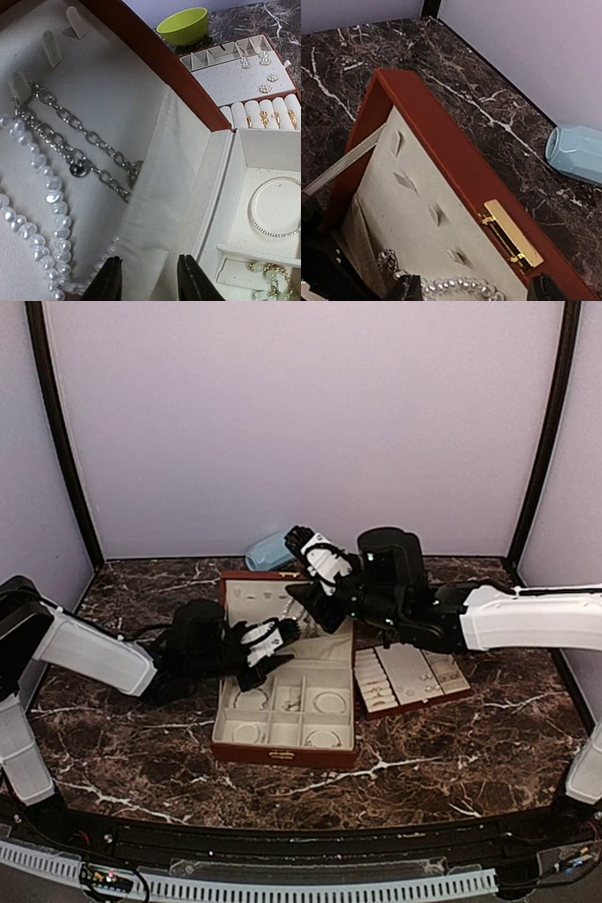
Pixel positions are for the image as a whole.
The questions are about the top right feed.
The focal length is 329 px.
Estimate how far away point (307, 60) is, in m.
0.50
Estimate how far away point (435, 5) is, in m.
0.76
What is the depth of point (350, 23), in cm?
66.5
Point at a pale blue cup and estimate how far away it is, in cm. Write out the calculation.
Pixel: (588, 153)
Edge pixels: (579, 179), (596, 129)
Size in pixels = √((596 - 579)² + (179 - 129)²) = 53 px
Real size ≈ 7.6 cm
Distance from the camera = focal length × real size / size in pixels = 329 × 7.6 / 53 = 47.2 cm
